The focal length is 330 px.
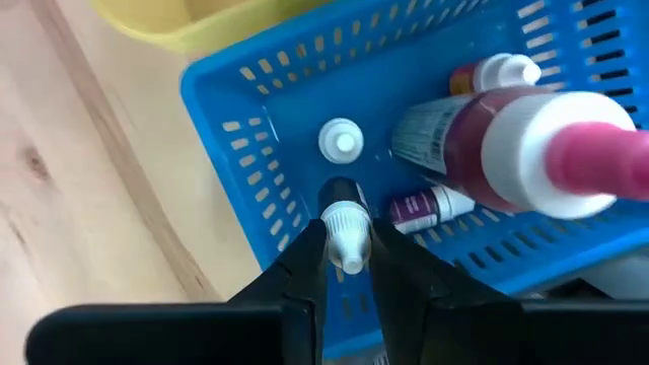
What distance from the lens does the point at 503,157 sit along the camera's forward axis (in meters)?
0.074

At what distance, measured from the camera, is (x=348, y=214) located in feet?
0.341

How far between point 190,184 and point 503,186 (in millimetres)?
143

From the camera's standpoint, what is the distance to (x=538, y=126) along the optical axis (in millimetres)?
68

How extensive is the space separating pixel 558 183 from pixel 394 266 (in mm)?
38

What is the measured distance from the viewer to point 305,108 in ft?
0.527

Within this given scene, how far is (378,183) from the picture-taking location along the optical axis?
0.167m

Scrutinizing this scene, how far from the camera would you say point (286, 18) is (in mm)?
107

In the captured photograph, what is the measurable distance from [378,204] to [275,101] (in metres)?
0.073

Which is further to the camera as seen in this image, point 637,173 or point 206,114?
point 206,114

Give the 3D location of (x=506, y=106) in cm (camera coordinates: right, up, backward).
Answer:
(4.4, 1.8, -7.8)

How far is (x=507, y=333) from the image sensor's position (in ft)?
0.126

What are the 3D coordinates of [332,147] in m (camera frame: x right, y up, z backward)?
(0.004, 0.015, -0.150)

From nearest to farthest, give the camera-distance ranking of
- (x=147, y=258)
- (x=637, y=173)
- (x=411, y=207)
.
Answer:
1. (x=637, y=173)
2. (x=411, y=207)
3. (x=147, y=258)

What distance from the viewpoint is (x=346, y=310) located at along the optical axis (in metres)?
0.132

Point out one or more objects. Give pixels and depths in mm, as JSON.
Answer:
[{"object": "purple-labelled vial", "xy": [426, 206], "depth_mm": 152}, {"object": "tiny white-capped vial", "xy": [345, 225], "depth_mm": 101}, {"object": "blue slotted plastic basket", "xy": [254, 152], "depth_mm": 132}]

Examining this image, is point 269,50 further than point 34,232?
No

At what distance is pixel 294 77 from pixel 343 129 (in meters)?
0.031
